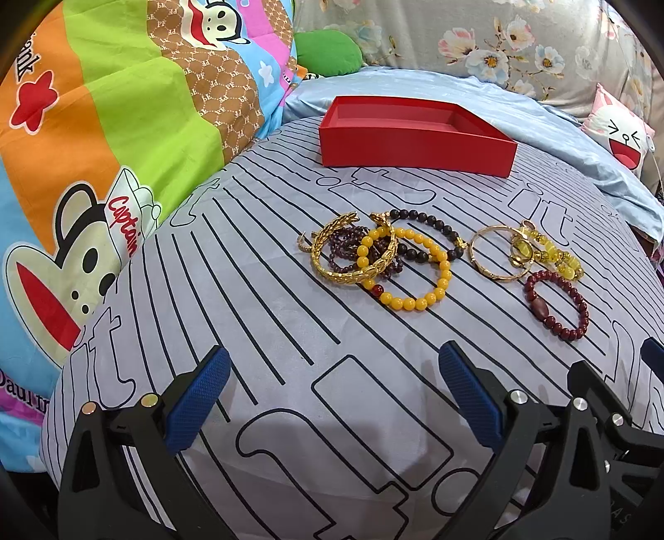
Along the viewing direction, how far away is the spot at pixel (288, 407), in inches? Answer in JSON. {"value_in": 4.4}
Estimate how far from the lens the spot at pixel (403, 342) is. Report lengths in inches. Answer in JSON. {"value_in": 5.2}
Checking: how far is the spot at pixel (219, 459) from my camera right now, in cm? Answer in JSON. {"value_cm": 9.1}
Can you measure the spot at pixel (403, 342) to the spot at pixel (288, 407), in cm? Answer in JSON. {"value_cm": 7.0}
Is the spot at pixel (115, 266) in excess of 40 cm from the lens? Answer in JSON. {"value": false}
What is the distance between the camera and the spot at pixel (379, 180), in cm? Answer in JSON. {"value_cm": 25.2}
